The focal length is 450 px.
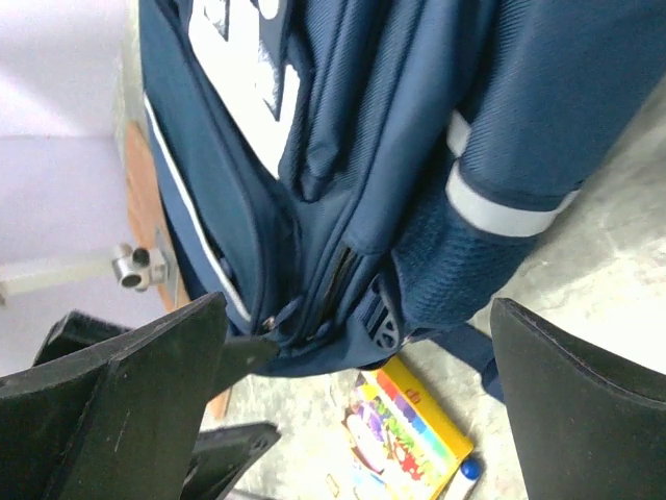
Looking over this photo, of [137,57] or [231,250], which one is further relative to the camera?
[137,57]

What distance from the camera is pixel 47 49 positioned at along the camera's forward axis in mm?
707

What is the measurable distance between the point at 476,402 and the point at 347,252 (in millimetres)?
129

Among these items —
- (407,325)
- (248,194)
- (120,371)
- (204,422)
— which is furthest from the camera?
(204,422)

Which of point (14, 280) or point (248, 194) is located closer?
point (248, 194)

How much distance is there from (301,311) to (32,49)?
2.294 feet

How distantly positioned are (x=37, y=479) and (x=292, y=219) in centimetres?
16.0

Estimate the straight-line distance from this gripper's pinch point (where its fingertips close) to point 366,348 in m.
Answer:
0.084

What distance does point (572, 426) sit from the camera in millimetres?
83

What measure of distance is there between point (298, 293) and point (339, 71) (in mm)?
129

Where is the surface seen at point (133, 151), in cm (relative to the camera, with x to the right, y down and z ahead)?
(-32.2, -16.0, 76.2)

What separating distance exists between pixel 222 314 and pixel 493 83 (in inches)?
4.18

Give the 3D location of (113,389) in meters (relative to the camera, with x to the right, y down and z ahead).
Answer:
(-0.041, 0.026, 0.088)

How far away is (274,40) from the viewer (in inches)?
6.58

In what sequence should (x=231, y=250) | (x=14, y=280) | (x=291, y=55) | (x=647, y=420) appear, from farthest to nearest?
(x=14, y=280) > (x=231, y=250) > (x=291, y=55) > (x=647, y=420)

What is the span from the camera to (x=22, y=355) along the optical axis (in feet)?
2.575

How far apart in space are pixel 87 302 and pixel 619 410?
0.923 m

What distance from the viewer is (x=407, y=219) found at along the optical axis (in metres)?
0.173

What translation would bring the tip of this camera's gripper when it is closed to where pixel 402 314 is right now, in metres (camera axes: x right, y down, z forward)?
(0.022, 0.009, 0.044)

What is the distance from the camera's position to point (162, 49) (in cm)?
28.3

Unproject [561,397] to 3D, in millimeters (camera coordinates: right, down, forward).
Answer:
(46, 30, 88)

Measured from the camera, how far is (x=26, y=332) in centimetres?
79.8

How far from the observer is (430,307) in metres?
0.174

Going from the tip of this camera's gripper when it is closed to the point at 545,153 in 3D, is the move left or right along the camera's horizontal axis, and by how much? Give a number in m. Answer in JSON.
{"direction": "right", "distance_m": 0.052}

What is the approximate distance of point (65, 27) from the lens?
2.221ft

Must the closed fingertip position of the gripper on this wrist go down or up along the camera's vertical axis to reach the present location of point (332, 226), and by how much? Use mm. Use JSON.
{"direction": "up", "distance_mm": 28}
